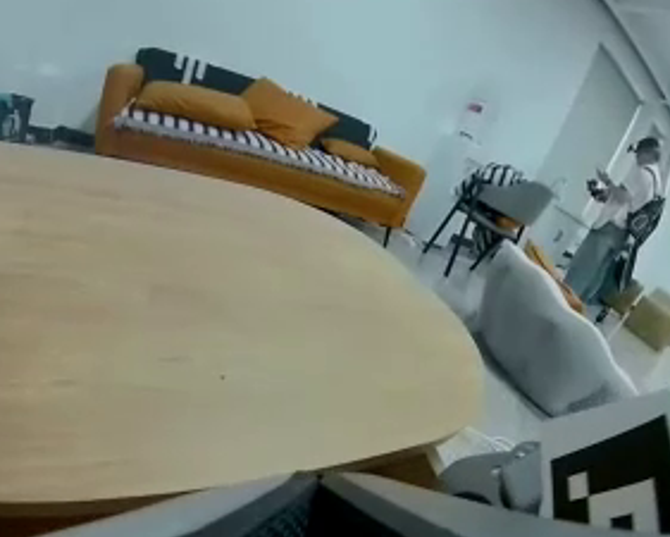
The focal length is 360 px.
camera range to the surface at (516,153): 3.06m
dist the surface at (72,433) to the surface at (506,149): 3.48m
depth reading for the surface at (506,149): 2.99m
